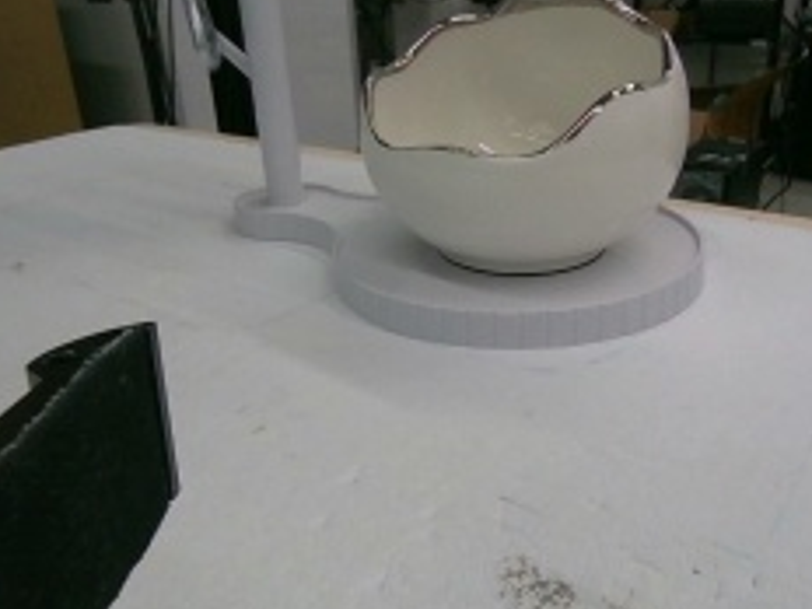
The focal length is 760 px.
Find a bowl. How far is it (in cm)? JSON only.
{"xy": [526, 110], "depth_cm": 35.8}
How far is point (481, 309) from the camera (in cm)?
28.7
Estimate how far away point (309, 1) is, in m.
2.17
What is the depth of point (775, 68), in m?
2.60
